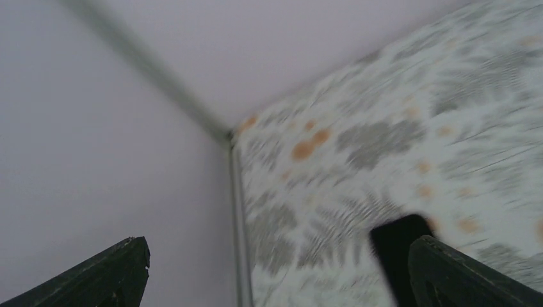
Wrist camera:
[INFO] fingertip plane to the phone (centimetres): 18.5
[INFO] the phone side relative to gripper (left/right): right
